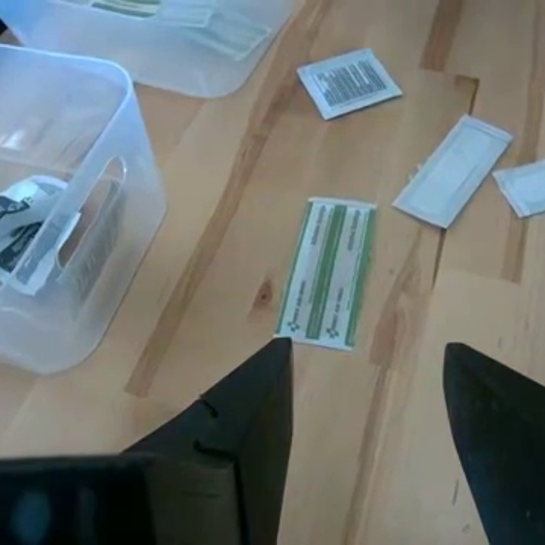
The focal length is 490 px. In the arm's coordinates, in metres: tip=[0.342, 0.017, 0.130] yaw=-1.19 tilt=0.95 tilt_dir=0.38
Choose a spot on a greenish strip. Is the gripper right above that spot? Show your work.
Greenish strip: pixel (323, 279)
Where the gripper would land: (352, 480)
Offset right in the picture ≈ -0.014 m
Offset up in the picture ≈ 0.099 m
Picture right, in the arm's axes = (cos(yaw), sin(yaw)) = (cos(-1.19), sin(-1.19)) = (0.372, -0.928)
Picture up, in the arm's axes = (-sin(yaw), cos(yaw)) = (0.928, 0.372)
Move = offset right * picture right + offset up * picture up = -0.014 * (0.372, -0.928) + 0.099 * (0.928, 0.372) = (0.087, 0.050) m
Goal = tip + move = (0.342, 0.017) + (0.087, 0.050) = (0.429, 0.067) m
Length of the move = sqrt(0.087^2 + 0.050^2) = 0.100 m
Lined up (within 0.02 m)? 0.100 >= 0.02, so no
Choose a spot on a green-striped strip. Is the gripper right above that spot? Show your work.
Green-striped strip: pixel (311, 203)
Where the gripper would land: (352, 480)
Offset right in the picture ≈ -0.021 m
Offset up in the picture ≈ 0.149 m
Picture right, in the arm's axes = (cos(yaw), sin(yaw)) = (cos(-1.19), sin(-1.19)) = (0.372, -0.928)
Picture up, in the arm's axes = (-sin(yaw), cos(yaw)) = (0.928, 0.372)
Move = offset right * picture right + offset up * picture up = -0.021 * (0.372, -0.928) + 0.149 * (0.928, 0.372) = (0.130, 0.075) m
Goal = tip + move = (0.342, 0.017) + (0.130, 0.075) = (0.472, 0.092) m
Length of the move = sqrt(0.130^2 + 0.075^2) = 0.150 m
Lined up (within 0.02 m)? 0.150 >= 0.02, so no
